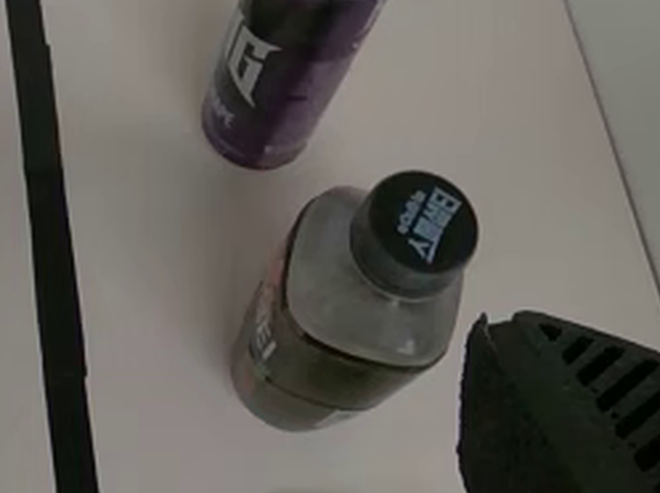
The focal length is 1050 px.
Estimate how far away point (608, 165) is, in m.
0.569
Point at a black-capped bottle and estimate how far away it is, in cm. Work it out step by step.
Location: (353, 311)
Opposite edges: (278, 261), (446, 346)
Span in the image = √((446 - 278)² + (346 - 261)²) = 188 px
Actual span ≈ 6.8 cm
Depth = focal length × actual span / span in the image = 1050 × 6.8 / 188 = 38.0 cm
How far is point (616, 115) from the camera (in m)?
0.569
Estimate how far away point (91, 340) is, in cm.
48.2
